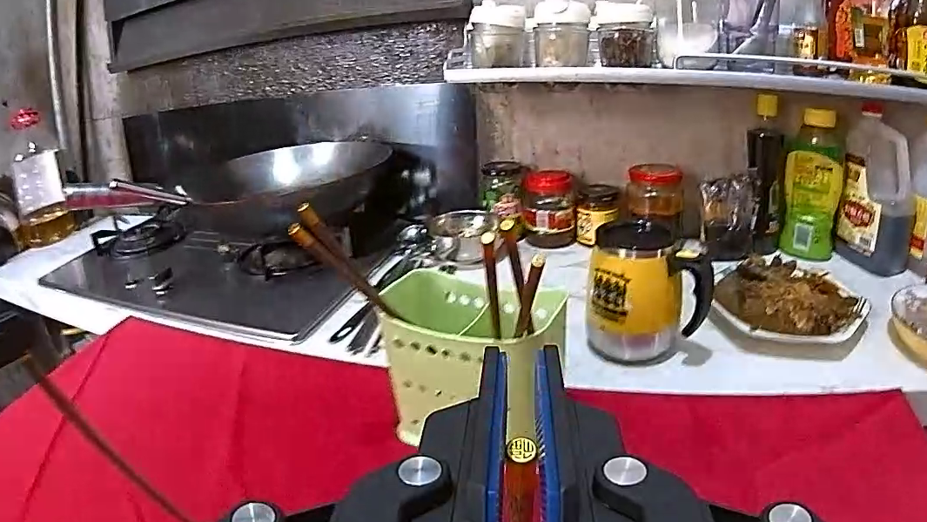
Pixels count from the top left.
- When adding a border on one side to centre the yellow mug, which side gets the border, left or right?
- Right
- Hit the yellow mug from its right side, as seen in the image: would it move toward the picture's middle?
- Yes
